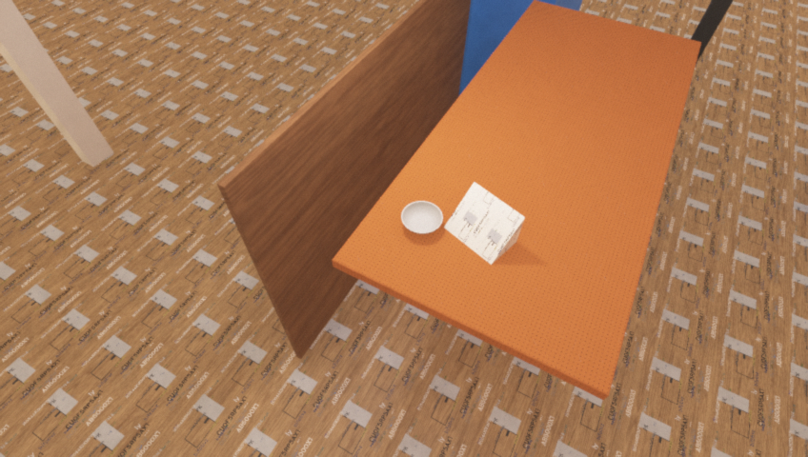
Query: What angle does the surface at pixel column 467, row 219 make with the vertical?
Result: 45°
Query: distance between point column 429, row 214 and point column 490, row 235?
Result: 6.1 inches
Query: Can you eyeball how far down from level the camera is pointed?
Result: 52°
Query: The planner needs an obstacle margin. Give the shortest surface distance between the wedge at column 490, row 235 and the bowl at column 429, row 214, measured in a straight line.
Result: 0.6 inches
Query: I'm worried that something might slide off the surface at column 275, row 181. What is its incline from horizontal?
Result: 90°
